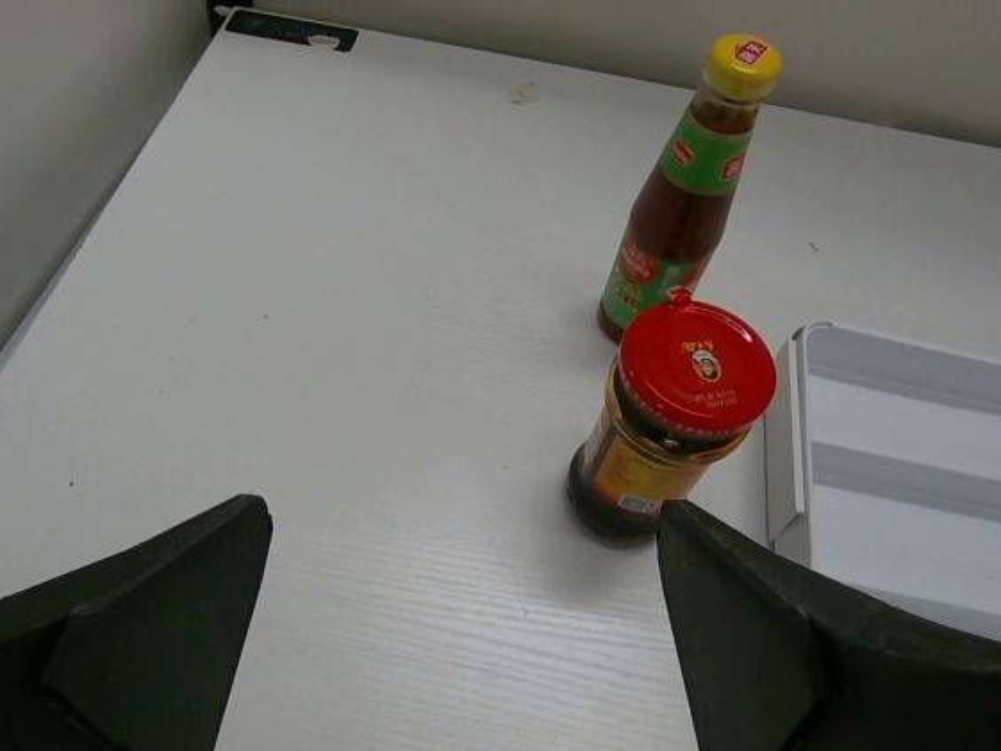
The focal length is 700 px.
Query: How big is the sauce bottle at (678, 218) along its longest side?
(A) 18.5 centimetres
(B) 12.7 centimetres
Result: (A)
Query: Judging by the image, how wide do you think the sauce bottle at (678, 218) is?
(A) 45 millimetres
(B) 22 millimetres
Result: (A)
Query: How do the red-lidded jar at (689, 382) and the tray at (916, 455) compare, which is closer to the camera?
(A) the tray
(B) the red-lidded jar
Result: (B)
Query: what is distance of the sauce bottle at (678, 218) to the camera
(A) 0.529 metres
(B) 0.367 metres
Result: (B)
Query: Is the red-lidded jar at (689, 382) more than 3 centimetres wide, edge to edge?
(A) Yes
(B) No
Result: (A)
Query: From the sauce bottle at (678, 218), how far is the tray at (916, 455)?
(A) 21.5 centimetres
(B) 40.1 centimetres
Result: (A)
